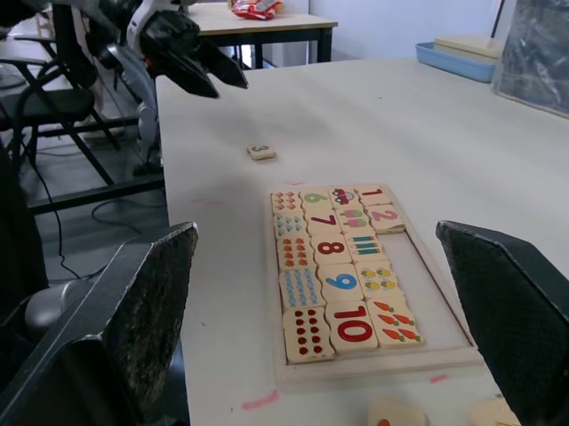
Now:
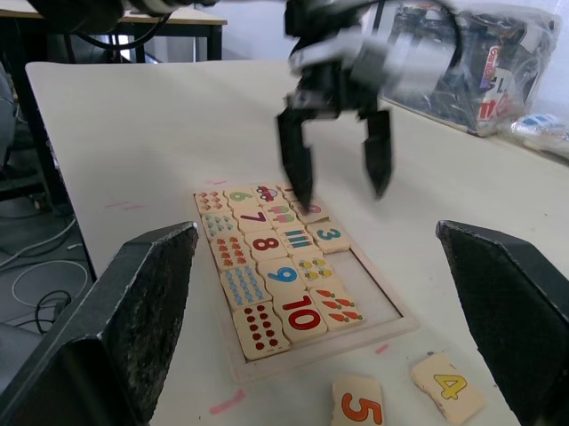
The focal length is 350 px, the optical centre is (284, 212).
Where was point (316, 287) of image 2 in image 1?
[374, 299]
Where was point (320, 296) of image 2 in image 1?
[377, 309]
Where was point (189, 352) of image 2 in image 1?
[236, 345]
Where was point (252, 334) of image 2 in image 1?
[297, 337]
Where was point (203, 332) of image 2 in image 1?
[252, 328]
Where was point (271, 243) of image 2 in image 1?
[336, 248]
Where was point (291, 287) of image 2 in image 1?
[347, 296]
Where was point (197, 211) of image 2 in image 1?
[271, 210]
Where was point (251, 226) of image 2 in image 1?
[319, 229]
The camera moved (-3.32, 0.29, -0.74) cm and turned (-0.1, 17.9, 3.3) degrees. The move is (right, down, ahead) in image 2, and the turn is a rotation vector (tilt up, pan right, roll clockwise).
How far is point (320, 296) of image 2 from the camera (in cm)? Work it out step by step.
Match in image 1: (377, 309)
Lens distortion: small
With the camera's turn undone = (377, 309) rotated by (0.1, -17.9, -3.3) degrees = (271, 303)
Shift in x = 271 - 320 = -49 px
Pixels from centre = 271 - 284 = -13 px
Depth = (focal length * move right - pixels from centre * move ahead) / shift = (350 * (-3.32) - (-13) * (-0.74)) / (-49) = (-1162 - 9.62) / (-49) = -1171.62 / (-49) = 23.9 cm
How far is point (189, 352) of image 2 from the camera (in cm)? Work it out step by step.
Match in image 1: (236, 345)
Lens distortion: small
With the camera's turn undone = (236, 345) rotated by (0.1, -17.9, -3.3) degrees = (125, 363)
Shift in x = 125 - 189 = -64 px
Pixels from centre = 125 - 284 = -159 px
Depth = (focal length * move right - pixels from centre * move ahead) / shift = (350 * (-3.32) - (-159) * (-0.74)) / (-64) = (-1162 - 117.66) / (-64) = -1279.66 / (-64) = 20.0 cm
